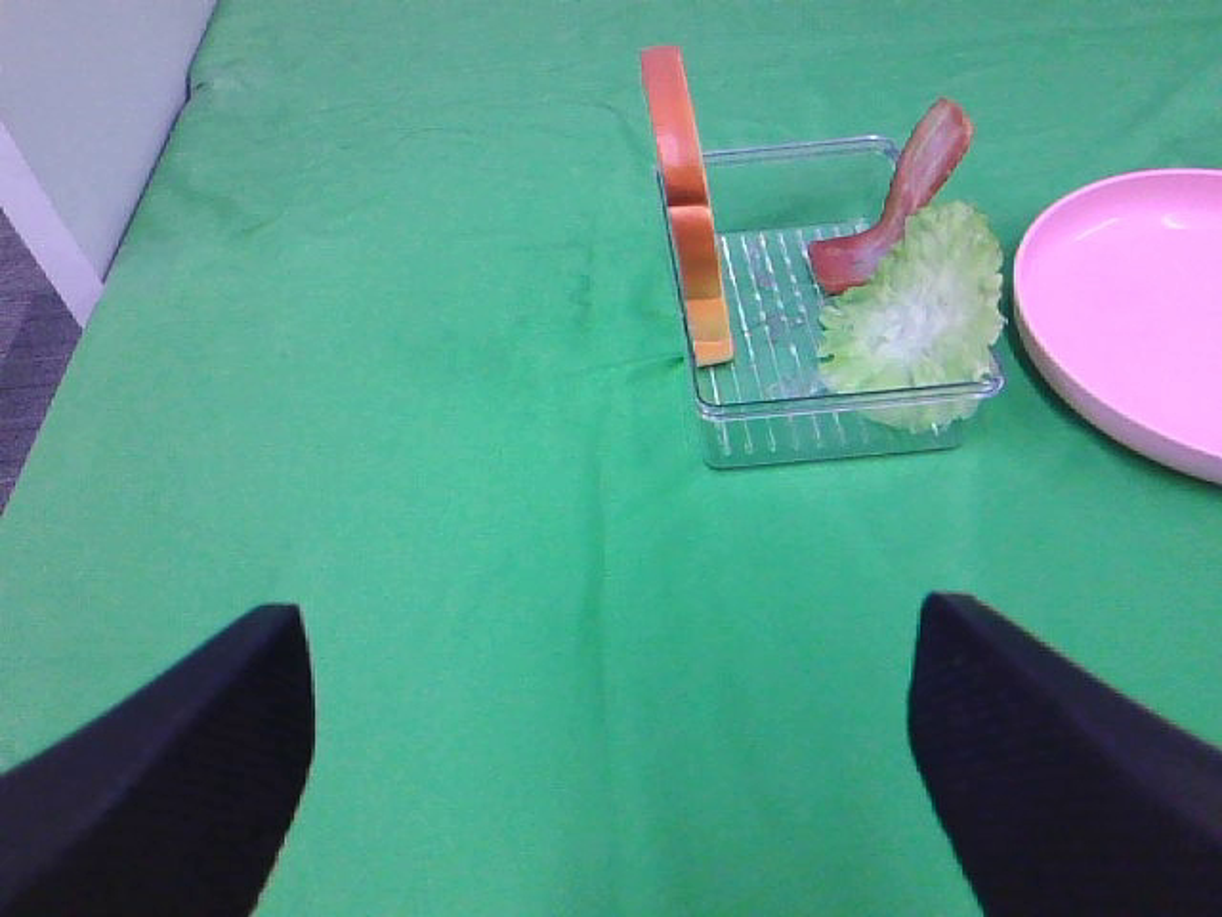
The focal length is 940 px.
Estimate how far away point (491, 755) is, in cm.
36.0
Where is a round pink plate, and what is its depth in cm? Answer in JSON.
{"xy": [1138, 308], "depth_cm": 48.6}
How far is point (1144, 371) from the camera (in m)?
0.459
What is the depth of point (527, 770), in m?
0.356
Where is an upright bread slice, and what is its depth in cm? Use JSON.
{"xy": [684, 211], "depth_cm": 41.8}
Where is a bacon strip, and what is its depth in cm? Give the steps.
Pixel: (898, 191)
Opposite edges: (820, 284), (967, 115)
Size in the image = sqrt((967 - 820)^2 + (284 - 115)^2) = 224 px
True size: about 11.0 cm
Depth = focal length * true size / size in the image = 940 * 11.0 / 224 = 46.2 cm
